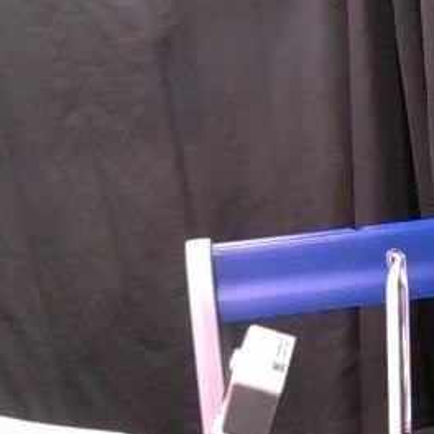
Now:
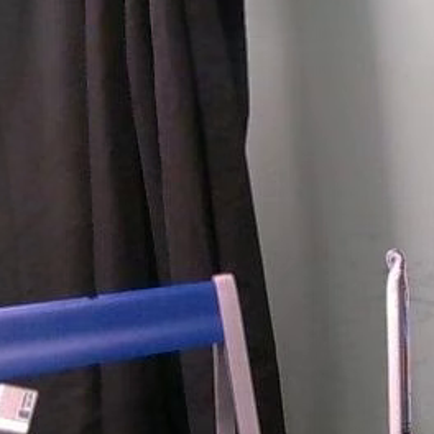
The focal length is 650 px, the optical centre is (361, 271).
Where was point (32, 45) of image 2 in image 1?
out of view
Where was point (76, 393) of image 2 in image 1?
[336, 336]
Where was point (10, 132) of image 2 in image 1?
[275, 68]
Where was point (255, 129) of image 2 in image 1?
out of view
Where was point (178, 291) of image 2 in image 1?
out of view
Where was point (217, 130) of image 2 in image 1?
out of view
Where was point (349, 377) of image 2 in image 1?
out of view
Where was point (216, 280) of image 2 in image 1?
out of view
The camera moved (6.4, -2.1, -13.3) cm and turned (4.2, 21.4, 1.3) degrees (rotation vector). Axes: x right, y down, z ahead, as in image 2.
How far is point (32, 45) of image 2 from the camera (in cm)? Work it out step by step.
Match in image 1: out of view, so can't triangulate
Depth by eye ≈ 120.0 cm
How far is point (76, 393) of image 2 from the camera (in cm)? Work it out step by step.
Match in image 1: (336, 336)
Lens distortion: small
Corrected for the turn = (336, 336) rotated by (-4.2, -21.4, -1.3) degrees = (77, 397)
Shift in y = 397 − 393 = 4 px, too small to triangulate
Depth by eye ≈ 119.3 cm
